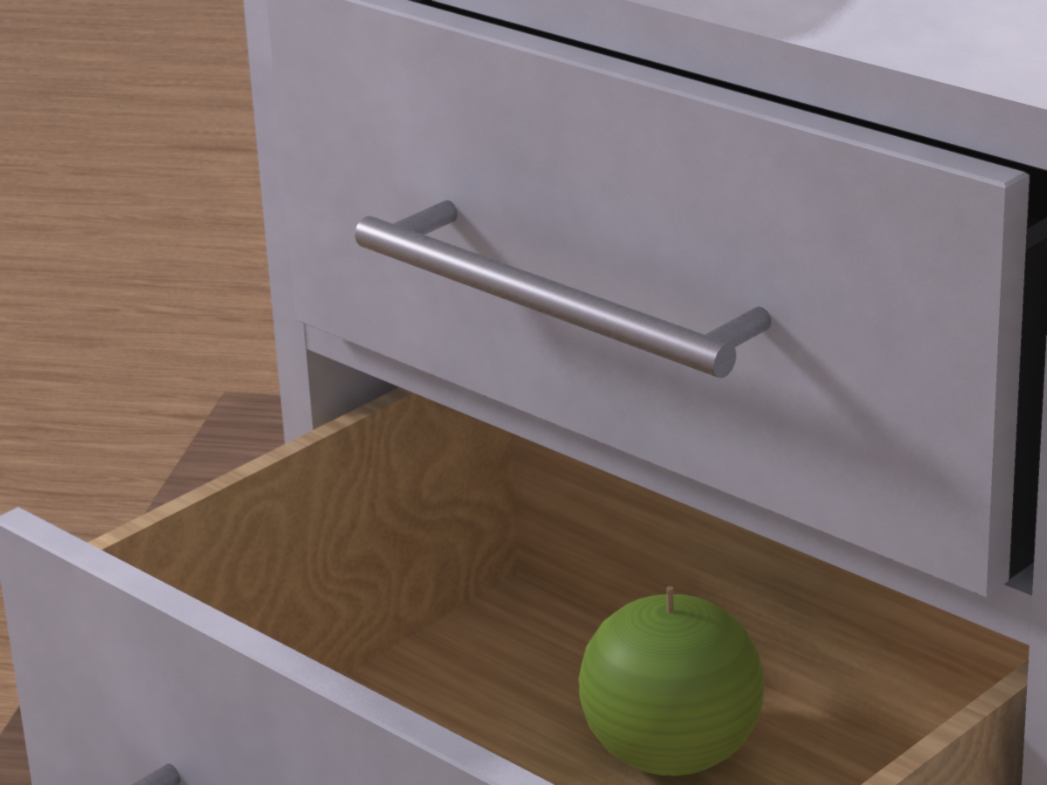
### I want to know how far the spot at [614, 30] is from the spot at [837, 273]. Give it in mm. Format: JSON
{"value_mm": 112}

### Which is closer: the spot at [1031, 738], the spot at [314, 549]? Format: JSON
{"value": "spot at [1031, 738]"}

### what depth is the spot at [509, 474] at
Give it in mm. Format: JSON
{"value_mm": 1099}

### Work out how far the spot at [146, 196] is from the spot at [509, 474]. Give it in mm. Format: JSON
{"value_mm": 2710}

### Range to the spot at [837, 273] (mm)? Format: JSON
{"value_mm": 794}

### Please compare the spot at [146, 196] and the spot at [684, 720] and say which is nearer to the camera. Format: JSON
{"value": "spot at [684, 720]"}

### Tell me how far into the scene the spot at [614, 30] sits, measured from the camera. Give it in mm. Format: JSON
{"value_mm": 838}

